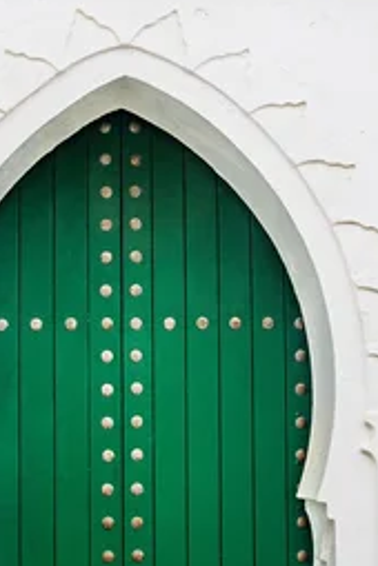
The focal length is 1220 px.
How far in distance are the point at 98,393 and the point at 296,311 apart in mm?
695

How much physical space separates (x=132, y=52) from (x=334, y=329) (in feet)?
3.41

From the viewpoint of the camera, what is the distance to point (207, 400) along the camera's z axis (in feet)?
12.9

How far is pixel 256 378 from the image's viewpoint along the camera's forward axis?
3946 millimetres

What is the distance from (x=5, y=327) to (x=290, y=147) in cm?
106

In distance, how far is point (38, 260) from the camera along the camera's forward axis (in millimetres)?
3950

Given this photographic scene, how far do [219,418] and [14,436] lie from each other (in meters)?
0.66

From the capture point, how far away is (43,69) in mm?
3715

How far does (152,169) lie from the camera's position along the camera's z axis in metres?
4.02

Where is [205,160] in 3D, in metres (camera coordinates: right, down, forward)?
(0.05, -0.39, 3.98)

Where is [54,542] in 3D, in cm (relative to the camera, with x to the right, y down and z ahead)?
(-43, 84, 384)

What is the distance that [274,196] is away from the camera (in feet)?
12.4

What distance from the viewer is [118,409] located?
3.91m

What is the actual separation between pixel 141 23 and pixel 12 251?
83cm

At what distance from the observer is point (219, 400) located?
12.9 ft

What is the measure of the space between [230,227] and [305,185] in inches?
14.9

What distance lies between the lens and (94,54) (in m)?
3.74

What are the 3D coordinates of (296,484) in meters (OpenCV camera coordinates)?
(0.35, 0.65, 3.91)
